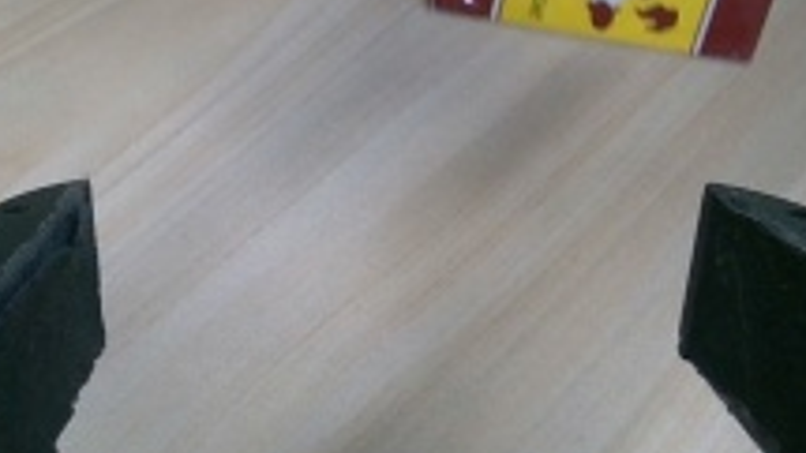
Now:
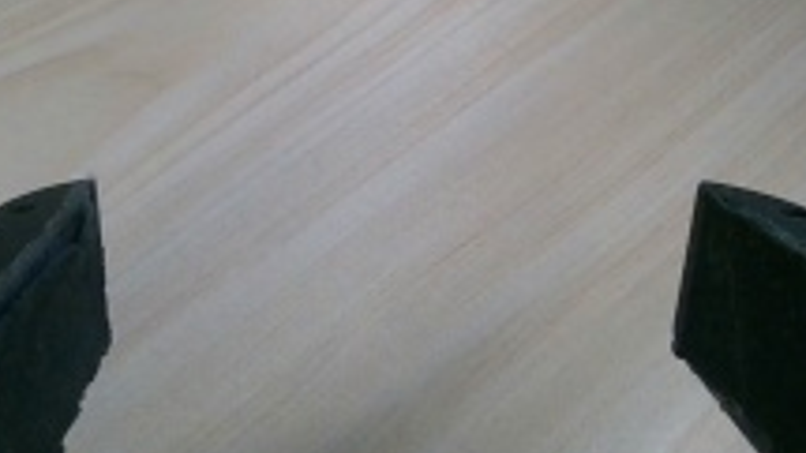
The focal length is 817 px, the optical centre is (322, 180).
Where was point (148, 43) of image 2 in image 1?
[11, 121]
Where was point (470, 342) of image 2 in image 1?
[345, 415]
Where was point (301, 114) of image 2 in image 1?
[171, 183]
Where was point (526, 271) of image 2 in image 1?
[405, 333]
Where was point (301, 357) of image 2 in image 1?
[169, 448]
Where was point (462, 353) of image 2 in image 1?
[338, 428]
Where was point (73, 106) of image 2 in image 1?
out of view
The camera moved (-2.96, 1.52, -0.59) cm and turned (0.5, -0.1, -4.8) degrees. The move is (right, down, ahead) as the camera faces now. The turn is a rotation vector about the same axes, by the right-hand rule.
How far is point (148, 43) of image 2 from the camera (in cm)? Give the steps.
Match in image 1: (11, 121)
Lens distortion: small
With the camera's turn undone = (11, 121) rotated by (-0.5, 0.1, 4.8) degrees = (19, 102)
Shift in x = 19 - 148 = -129 px
Pixels from centre = 19 - 322 = -303 px
Depth = (focal length · move right - pixels from centre · move ahead) / shift = (817 · (-2.96) - (-303) · (-0.59)) / (-129) = (-2418.32 - 178.77) / (-129) = -2597.09 / (-129) = 20.1 cm
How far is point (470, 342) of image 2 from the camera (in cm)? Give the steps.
Match in image 1: (345, 415)
Lens distortion: small
With the camera's turn undone = (345, 415) rotated by (-0.5, 0.1, 4.8) degrees = (326, 424)
Shift in x = 326 - 470 = -144 px
Pixels from centre = 326 - 322 = 4 px
Depth = (focal length · move right - pixels from centre · move ahead) / shift = (817 · (-2.96) - 4 · (-0.59)) / (-144) = (-2418.32 - (-2.36)) / (-144) = -2415.96 / (-144) = 16.8 cm
